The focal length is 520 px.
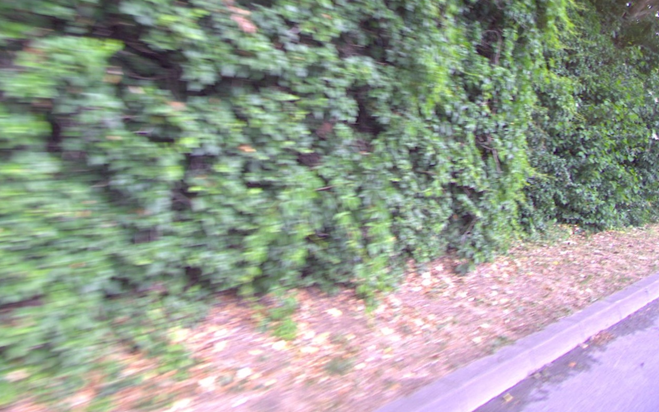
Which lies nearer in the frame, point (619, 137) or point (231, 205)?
point (231, 205)

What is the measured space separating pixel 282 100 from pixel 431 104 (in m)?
2.07

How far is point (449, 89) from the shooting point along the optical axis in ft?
17.1

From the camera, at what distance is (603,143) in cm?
925

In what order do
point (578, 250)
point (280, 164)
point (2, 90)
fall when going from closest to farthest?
point (2, 90) → point (280, 164) → point (578, 250)

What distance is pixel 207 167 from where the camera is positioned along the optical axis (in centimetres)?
301

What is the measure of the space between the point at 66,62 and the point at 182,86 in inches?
29.0

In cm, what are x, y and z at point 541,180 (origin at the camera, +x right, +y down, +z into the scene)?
(332, -41, 879)

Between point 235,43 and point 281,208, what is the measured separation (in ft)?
3.48

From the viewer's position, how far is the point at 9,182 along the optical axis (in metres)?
2.18

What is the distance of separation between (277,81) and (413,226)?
2.29 meters

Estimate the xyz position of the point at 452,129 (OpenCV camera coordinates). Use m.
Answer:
(1.19, -0.74, 5.31)

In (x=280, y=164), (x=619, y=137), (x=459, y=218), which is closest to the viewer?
(x=280, y=164)

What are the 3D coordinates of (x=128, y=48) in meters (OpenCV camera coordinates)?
(-1.10, -0.83, 2.68)

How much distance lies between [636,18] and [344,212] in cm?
1192

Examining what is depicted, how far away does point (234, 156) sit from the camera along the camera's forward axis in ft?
10.5

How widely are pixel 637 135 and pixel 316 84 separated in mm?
8424

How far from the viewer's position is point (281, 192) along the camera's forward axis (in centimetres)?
349

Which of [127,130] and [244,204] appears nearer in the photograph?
[127,130]

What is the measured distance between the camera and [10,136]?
2160 millimetres

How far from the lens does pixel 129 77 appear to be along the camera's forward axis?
3.07 m

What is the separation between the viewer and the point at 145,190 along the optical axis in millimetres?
2633

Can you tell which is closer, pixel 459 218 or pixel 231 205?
pixel 231 205
